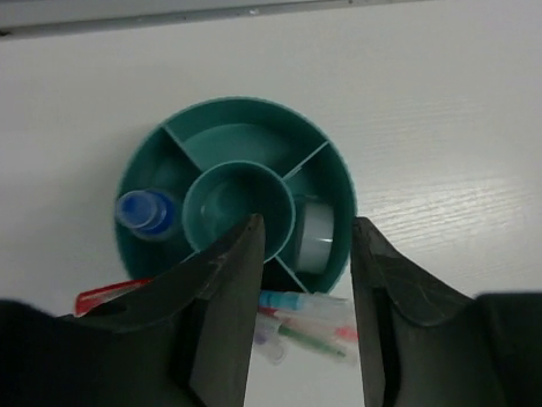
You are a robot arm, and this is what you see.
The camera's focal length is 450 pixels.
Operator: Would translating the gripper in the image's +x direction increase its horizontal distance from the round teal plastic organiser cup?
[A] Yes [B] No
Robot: A
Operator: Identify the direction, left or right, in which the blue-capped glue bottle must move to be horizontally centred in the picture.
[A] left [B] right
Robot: B
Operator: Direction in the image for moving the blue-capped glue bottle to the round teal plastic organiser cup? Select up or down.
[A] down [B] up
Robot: B
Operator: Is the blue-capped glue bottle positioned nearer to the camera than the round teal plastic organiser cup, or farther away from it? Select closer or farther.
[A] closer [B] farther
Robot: A
